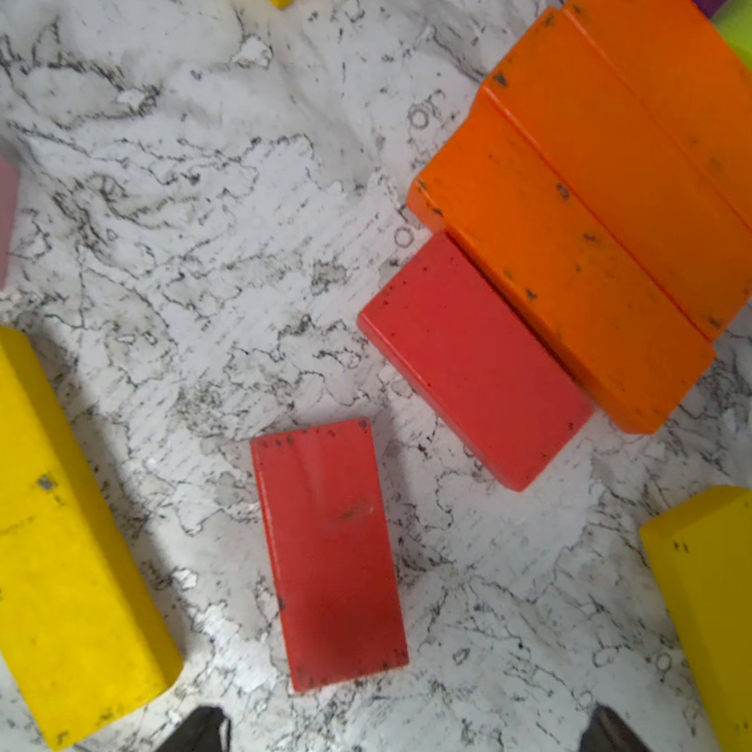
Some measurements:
> Which is horizontally closer to the image's right edge, the orange bars at (x=623, y=213) or the loose red block at (x=330, y=556)?
The orange bars
> To push the loose red block at (x=330, y=556) toward the orange bars at (x=623, y=213), which side of the loose red block at (x=330, y=556) does my hand go on, right or left, from the camera's view?
Left
> If the photo is rotated 90 degrees clockwise, which ends up farther left: the orange bars at (x=623, y=213) or the loose red block at (x=330, y=556)?
The loose red block
